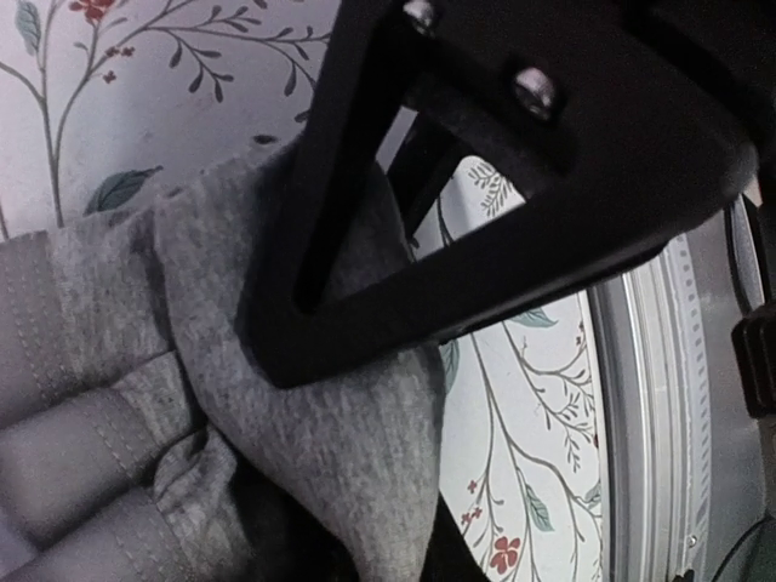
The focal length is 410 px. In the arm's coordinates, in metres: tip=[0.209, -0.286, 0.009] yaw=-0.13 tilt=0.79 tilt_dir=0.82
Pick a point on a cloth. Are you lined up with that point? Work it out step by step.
Cloth: at (158, 461)
Where the gripper would land if lowered straight down: (360, 480)
Gap right in the image ~ -0.053 m
Gap up in the image ~ 0.013 m
Image right, in the arm's axes = (cos(yaw), sin(yaw)) = (cos(-0.13), sin(-0.13)) = (0.992, -0.130)
Image up, in the arm's axes = (-sin(yaw), cos(yaw)) = (0.130, 0.992)
Move = gap right * image right + gap up * image up = -0.053 * (0.992, -0.130) + 0.013 * (0.130, 0.992) = (-0.051, 0.020) m
Target = tip + move = (0.209, -0.286) + (-0.051, 0.020) = (0.158, -0.266) m
Distance to move = sqrt((-0.051)**2 + 0.020**2) = 0.055 m
Lined up (within 0.02 m)? 0.055 >= 0.02, so no
